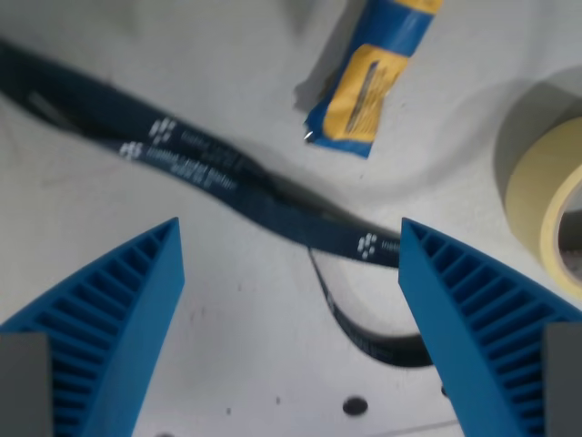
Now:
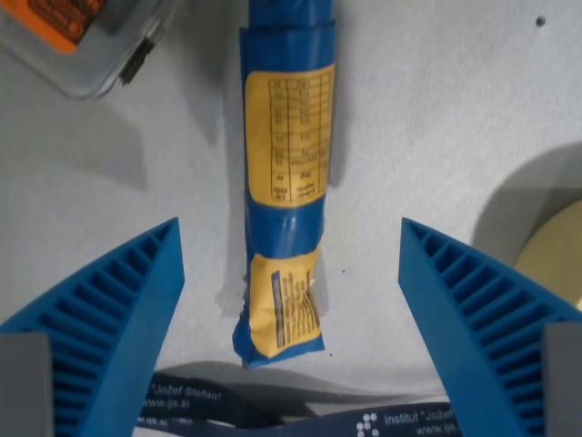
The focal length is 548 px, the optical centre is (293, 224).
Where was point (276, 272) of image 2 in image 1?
[376, 62]
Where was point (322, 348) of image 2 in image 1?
[365, 157]
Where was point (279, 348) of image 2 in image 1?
[344, 134]
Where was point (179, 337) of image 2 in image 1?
[251, 111]
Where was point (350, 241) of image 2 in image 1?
[420, 81]
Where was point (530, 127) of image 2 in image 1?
out of view
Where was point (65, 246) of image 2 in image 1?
out of view
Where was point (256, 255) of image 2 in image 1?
[364, 45]
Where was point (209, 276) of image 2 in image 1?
[299, 66]
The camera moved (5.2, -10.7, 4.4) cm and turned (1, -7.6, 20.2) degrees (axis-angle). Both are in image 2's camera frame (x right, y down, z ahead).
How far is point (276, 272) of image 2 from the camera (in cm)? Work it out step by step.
In image 1: (376, 62)
Lens distortion: small
Corrected for the turn = (376, 62) rotated by (-1, 7.6, -20.2) degrees = (389, 37)
Parallax in y = 37 - 272 = -235 px
Pixels from centre = 37 - 224 = -187 px
Depth = (focal length · move down - pixels from centre · move ahead) / parallax = (548 · (-10.7) - (-187) · 4.4) / (-235) = (-5863.6 - (-822.8)) / (-235) = -5040.8 / (-235) = 21.5 cm
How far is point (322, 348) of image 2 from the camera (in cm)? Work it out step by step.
In image 1: (365, 157)
Lens distortion: small
Corrected for the turn = (365, 157) rotated by (-1, 7.6, -20.2) degrees = (412, 131)
Parallax in y = 131 - 348 = -217 px
Pixels from centre = 131 - 224 = -93 px
Depth = (focal length · move down - pixels from centre · move ahead) / parallax = (548 · (-10.7) - (-93) · 4.4) / (-217) = (-5863.6 - (-409.2)) / (-217) = -5454.4 / (-217) = 25.1 cm
